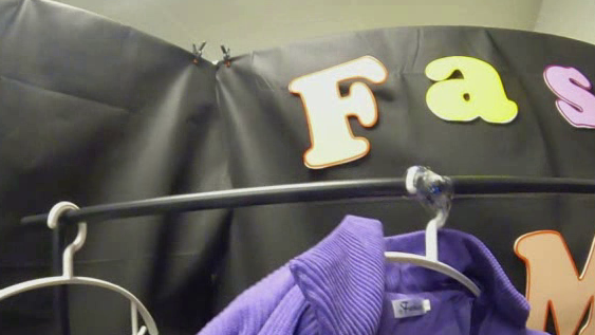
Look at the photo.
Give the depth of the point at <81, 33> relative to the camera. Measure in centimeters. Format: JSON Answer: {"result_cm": 64.4}
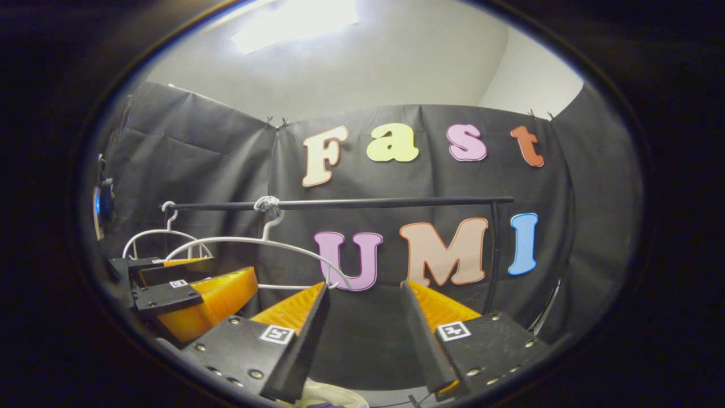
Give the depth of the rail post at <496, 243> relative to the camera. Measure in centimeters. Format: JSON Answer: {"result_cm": 29.2}
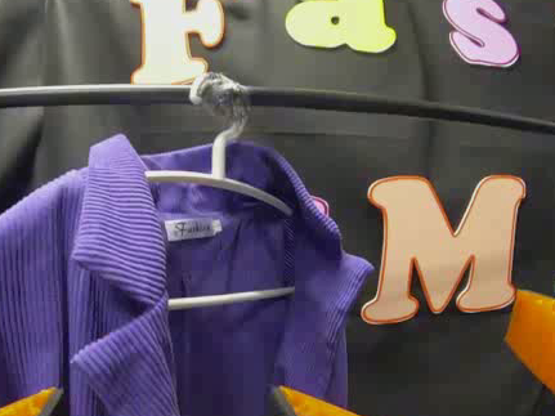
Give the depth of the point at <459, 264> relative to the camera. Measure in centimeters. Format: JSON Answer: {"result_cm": 65.7}
